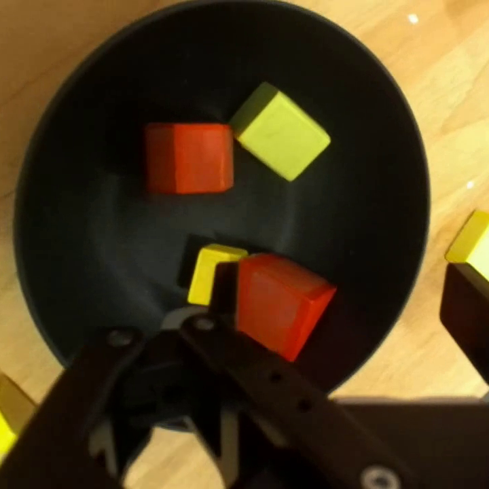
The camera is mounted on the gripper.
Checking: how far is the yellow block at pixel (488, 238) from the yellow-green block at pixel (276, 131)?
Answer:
0.165 m
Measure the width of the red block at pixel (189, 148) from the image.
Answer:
0.036 m
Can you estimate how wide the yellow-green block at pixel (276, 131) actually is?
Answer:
0.029 m
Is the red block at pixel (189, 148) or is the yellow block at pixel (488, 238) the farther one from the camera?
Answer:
The yellow block
